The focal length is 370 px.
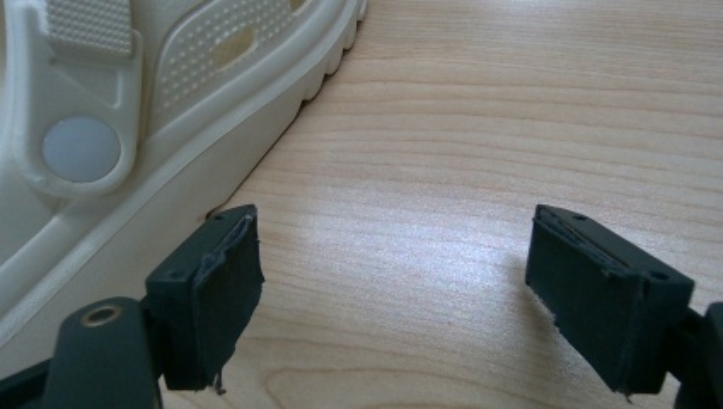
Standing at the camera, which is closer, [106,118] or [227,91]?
[106,118]

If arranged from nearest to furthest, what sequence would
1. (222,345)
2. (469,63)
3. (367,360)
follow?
(222,345)
(367,360)
(469,63)

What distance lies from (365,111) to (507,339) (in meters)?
0.097

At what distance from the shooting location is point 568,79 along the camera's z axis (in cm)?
13.9

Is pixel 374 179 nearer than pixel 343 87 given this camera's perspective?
Yes

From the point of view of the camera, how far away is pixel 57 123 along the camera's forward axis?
82 mm

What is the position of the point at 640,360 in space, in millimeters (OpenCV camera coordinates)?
(46, 26, 61)

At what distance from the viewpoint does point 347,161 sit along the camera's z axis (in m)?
0.141

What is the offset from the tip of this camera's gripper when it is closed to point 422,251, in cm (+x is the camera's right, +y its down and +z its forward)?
(1.1, 0.9, 0.8)

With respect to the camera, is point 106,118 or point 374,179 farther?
point 374,179

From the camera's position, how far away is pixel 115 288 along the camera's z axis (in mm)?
109

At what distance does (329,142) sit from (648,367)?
11.6 cm

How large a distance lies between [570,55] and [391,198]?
9.2 cm

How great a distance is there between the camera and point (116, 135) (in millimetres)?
93

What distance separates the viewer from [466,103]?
14.3 centimetres

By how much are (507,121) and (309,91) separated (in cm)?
7.7

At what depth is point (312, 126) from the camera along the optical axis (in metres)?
0.151

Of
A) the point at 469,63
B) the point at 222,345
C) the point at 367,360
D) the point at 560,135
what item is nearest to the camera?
the point at 222,345

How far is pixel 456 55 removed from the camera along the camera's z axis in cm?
15.4

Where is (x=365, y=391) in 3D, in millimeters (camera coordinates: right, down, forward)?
(1, 54, 106)

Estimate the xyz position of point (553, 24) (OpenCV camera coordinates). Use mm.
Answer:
(80, -74, 152)

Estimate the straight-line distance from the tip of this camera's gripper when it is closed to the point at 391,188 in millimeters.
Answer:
24

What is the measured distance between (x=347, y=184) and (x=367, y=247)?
0.085 ft

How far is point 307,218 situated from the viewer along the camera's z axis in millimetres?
133

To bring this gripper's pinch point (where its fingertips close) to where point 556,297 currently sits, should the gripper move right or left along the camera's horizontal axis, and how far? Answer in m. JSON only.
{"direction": "right", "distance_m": 0.034}

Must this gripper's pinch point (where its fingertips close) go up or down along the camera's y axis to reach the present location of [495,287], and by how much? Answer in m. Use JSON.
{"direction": "down", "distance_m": 0.019}

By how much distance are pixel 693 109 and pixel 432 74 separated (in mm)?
90
